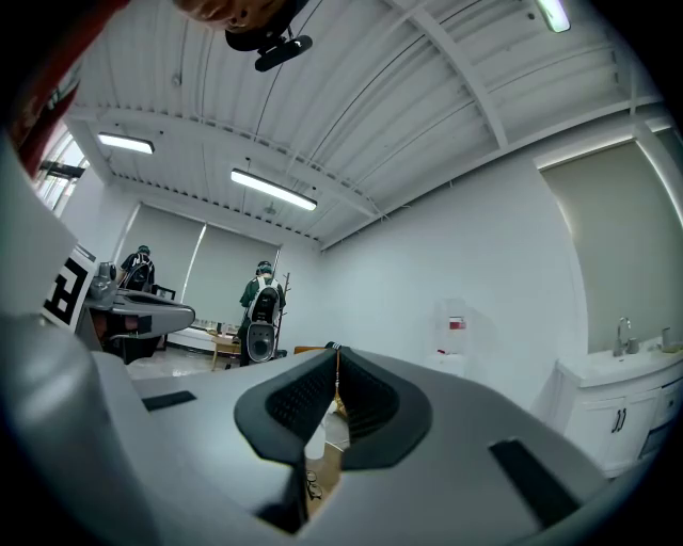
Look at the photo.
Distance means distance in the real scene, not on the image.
[request] Distance, the spot at (474, 282) to the spot at (395, 298)?
[reply] About 0.96 m
[request] For this photo, is the spot at (399, 198) or the spot at (219, 227) closer to the camera?
[reply] The spot at (399, 198)
[request] Along the viewing direction, how far away is the spot at (395, 298)?
[reply] About 2.00 m
[request] which of the spot at (345, 192) and the spot at (474, 282) does the camera see from farther away
[reply] The spot at (345, 192)
